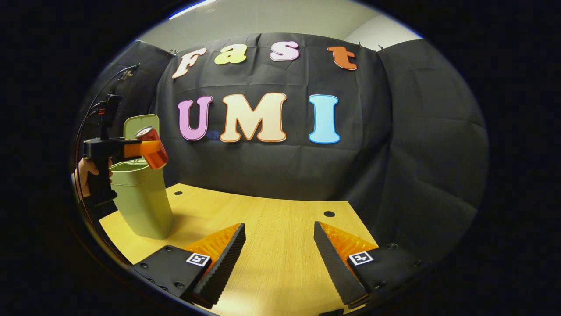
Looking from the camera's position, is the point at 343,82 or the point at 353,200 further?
the point at 353,200

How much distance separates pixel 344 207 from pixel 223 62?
1200 millimetres

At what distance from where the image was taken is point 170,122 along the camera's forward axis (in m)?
0.680

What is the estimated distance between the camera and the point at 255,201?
0.666 metres

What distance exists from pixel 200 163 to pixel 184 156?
133 mm

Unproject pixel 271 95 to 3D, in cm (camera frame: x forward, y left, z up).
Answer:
(65.7, 4.2, 39.0)

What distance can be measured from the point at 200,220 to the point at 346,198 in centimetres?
75.7

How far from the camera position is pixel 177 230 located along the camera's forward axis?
33.5 cm

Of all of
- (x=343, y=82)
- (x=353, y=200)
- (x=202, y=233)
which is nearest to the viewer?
(x=202, y=233)

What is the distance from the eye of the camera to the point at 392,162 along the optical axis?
2.046ft

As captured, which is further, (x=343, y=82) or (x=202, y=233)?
(x=343, y=82)

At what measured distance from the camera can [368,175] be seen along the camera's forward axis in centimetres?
69.5

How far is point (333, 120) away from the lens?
25.65 inches

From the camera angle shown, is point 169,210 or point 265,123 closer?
point 169,210

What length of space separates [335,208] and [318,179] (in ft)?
0.633

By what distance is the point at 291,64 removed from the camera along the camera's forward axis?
629 mm

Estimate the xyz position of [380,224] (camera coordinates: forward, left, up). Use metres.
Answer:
(0.652, -0.653, -0.457)

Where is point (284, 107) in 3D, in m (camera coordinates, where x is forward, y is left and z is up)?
(0.664, -0.021, 0.312)

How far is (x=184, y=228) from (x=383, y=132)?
1071 millimetres

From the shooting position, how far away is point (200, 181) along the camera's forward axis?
2.489 feet

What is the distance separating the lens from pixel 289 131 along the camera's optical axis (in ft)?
2.229

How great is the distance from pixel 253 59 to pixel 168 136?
0.783 m

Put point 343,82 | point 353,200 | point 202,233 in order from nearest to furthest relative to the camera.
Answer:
1. point 202,233
2. point 343,82
3. point 353,200
